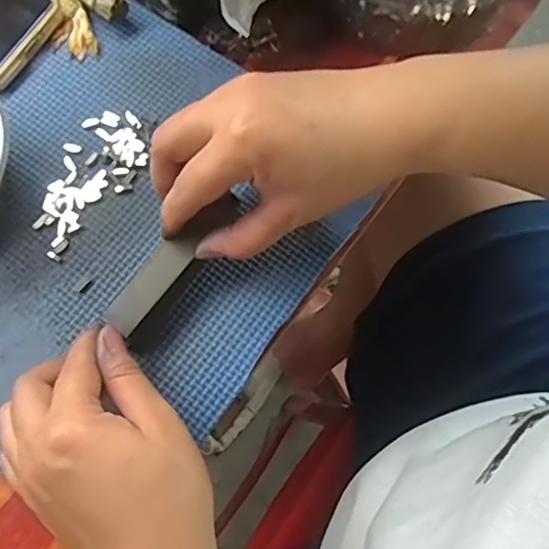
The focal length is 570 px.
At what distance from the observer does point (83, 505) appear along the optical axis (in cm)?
22.5

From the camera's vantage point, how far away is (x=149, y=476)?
228 millimetres

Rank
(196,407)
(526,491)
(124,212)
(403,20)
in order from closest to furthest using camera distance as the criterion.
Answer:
(526,491), (196,407), (124,212), (403,20)

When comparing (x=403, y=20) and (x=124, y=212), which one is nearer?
(x=124, y=212)

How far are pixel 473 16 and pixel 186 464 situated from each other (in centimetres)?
31.6

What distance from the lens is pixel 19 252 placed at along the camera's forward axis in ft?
1.047

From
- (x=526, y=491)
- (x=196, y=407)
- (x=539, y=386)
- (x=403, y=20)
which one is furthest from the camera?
(x=539, y=386)

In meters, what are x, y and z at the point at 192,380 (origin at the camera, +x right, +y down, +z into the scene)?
(-0.045, 0.058, 0.305)

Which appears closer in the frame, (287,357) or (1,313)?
(1,313)

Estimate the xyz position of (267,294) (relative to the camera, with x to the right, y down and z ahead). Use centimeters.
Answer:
(-0.5, 1.2, 32.5)

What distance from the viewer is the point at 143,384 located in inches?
10.48

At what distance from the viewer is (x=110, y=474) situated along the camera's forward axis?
224 mm

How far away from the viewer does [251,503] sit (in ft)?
3.410

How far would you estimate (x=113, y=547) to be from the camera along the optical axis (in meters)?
0.226

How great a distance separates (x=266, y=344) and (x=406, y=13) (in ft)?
0.713

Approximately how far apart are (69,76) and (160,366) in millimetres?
198

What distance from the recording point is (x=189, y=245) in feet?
1.017

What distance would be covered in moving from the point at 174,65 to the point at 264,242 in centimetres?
15.7

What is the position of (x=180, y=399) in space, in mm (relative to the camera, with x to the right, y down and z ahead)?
(-51, 67, 300)

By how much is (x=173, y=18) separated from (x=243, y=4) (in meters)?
0.049

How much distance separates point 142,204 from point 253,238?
0.288ft

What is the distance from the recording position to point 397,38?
1.253 feet
